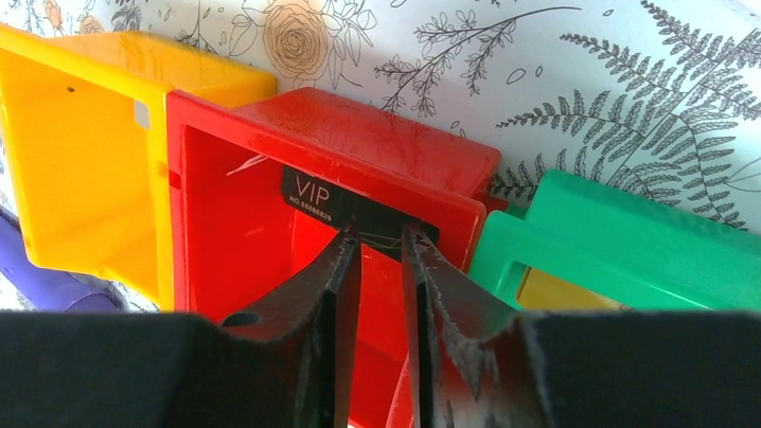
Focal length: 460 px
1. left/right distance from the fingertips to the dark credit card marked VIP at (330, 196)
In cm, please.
left: 2.5
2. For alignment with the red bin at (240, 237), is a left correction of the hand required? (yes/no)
yes
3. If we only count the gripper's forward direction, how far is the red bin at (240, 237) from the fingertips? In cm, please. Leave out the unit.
3.8
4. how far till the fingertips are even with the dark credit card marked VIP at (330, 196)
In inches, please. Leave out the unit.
2.0
